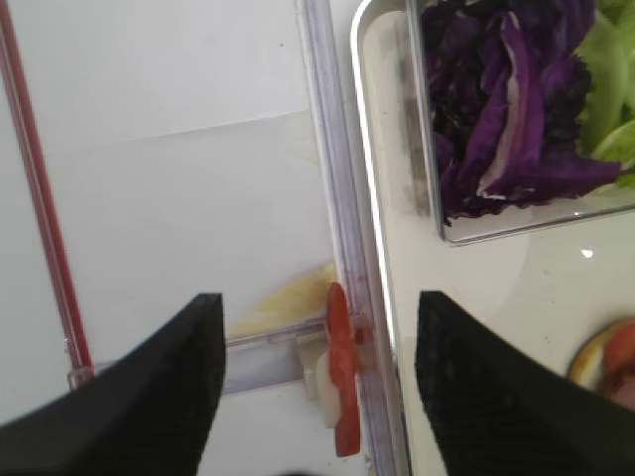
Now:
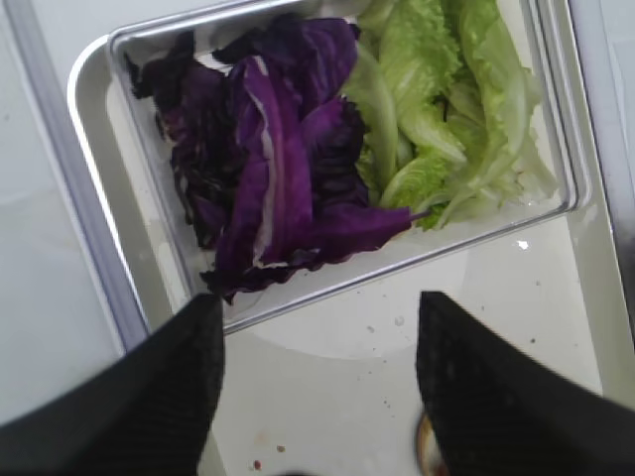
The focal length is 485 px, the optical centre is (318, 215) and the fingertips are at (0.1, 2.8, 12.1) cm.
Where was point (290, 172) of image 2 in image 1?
[528, 116]
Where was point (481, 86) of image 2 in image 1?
out of view
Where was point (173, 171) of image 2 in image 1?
[430, 103]
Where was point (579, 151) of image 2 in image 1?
out of view
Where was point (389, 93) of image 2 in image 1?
[625, 57]
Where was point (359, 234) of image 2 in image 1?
[570, 181]
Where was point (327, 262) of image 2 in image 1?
[534, 203]
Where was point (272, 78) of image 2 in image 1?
[522, 32]
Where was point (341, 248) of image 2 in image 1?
[552, 191]
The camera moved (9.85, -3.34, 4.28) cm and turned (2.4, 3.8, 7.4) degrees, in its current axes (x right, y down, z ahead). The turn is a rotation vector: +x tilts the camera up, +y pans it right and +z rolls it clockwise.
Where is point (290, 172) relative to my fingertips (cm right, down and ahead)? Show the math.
In image 1: (528, 116)
Lens distortion: small
Corrected for the turn = (528, 116) rotated by (-2.4, -3.8, -7.4) degrees = (477, 116)
Shift in x = 477 - 290 = 187 px
Pixels from centre = 477 - 318 = 159 px
Depth = (focal length × move right - pixels from centre × move ahead) / shift = (485 × 9.85 - 159 × 4.28) / 187 = (4777.25 - 680.52) / 187 = 4096.73 / 187 = 21.9 cm
Right of the camera = (x - centre x) × depth / focal length = (290 - 318) × 21.9 / 485 = -1.3 cm
Down from the camera = (y - centre y) × depth / focal length = (172 - 215) × 21.9 / 485 = -1.9 cm
Offset = (right, down, depth) - fingertips = (-1.3, -1.9, 21.9) - (0.1, 2.8, 12.1) = (-1.4, -4.7, 9.8) cm
Between the fingers? no
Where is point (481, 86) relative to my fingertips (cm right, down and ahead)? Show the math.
In image 1: out of view, so can't triangulate
Depth ≈ 22.6 cm
Right of the camera = (x - centre x) × depth / focal length = (481 - 318) × 22.6 / 485 = 7.6 cm
Down from the camera = (y - centre y) × depth / focal length = (86 - 215) × 22.6 / 485 = -6.0 cm
Offset = (right, down, depth) - fingertips = (7.6, -6.0, 22.6) - (0.1, 2.8, 12.1) = (7.5, -8.8, 10.5) cm
Between the fingers? no
